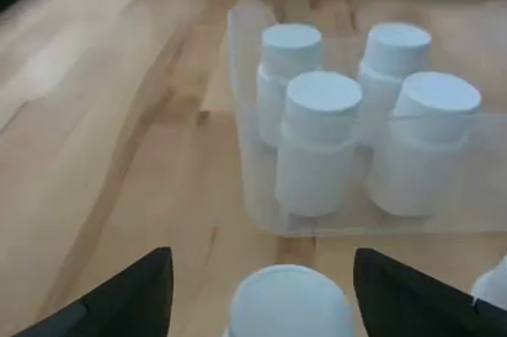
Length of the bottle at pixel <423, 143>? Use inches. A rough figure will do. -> 3
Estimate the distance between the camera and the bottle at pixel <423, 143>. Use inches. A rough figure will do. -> 8
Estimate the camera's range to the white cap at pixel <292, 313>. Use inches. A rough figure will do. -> 5
